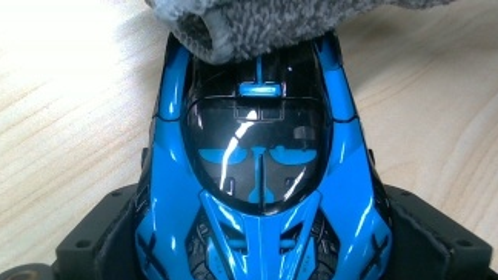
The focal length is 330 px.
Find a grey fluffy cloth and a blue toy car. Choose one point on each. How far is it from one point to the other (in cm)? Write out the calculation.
Grey fluffy cloth: pixel (229, 30), depth ≈ 8.2 cm
Blue toy car: pixel (263, 234), depth ≈ 7.7 cm
Difference in the image plane ≈ 5.0 cm
Depth difference = 8.2 - 7.7 = 0.5 cm
Total distance = √(difference in the image plane² + depth difference²) = √(5.0² + 0.5²) = 5.0 cm
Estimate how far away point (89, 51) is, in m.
0.155
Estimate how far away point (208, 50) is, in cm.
8.5
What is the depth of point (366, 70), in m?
0.149
